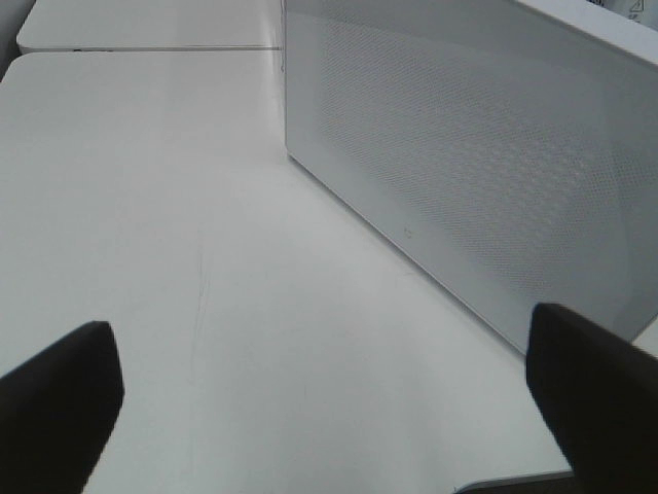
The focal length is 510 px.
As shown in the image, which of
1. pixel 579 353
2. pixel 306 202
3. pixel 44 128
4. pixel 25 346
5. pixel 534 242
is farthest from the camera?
pixel 44 128

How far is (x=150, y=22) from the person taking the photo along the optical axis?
29.02 inches

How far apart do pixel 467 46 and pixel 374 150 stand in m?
0.133

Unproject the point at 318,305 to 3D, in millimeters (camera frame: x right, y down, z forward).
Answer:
(-7, 68, 427)

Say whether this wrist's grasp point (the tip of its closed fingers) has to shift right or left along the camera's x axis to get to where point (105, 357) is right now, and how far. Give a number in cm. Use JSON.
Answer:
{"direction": "left", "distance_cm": 4.9}

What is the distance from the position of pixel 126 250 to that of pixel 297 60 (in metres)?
0.229

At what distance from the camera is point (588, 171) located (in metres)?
0.283

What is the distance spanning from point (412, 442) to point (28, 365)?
12.24 inches

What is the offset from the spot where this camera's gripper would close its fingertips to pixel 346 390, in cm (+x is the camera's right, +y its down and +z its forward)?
(1.5, 9.2, 25.8)

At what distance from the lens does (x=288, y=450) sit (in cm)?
34.9

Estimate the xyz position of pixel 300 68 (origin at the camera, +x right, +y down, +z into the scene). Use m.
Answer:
(-0.023, -0.139, 0.453)

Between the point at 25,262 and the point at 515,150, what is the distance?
410 mm

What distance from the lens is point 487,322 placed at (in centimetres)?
41.9

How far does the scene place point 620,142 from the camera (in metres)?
0.261

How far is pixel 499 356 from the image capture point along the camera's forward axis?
40.2 cm

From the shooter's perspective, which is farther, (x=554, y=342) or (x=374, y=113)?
(x=374, y=113)

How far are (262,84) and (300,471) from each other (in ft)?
1.511

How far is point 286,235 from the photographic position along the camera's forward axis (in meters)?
0.478

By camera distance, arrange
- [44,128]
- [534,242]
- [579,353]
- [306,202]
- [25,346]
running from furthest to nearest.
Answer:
[44,128]
[306,202]
[25,346]
[534,242]
[579,353]

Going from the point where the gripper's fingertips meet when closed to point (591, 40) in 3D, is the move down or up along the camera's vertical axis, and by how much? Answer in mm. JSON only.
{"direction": "up", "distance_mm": 121}

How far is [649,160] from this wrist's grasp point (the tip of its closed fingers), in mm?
217

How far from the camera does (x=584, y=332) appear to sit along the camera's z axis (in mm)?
102

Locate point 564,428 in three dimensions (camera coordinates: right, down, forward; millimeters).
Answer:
(50, 43, 108)

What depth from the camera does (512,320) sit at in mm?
394

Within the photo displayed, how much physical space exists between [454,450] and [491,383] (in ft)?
0.201

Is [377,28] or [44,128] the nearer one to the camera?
[377,28]

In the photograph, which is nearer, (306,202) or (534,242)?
(534,242)
